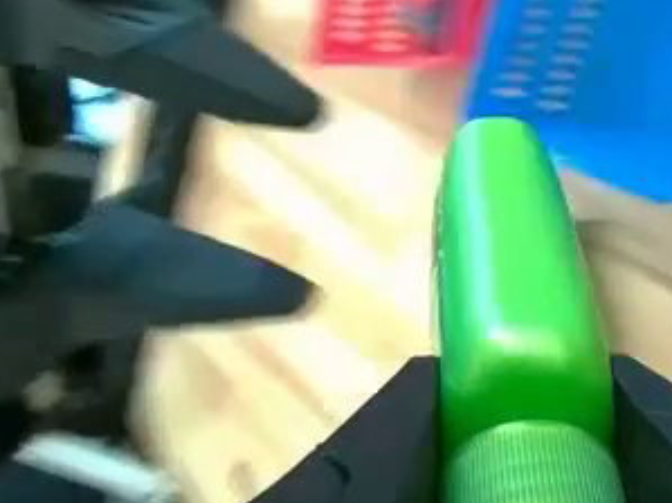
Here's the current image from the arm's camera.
[request] what depth is the spot at pixel (x=194, y=162) at
(in meters) Roughly is fine.
[reply] Roughly 0.65 m from the viewpoint.
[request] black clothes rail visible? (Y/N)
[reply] N
[request] Where in the image can you see a bright green tube?
[reply] (x=513, y=331)
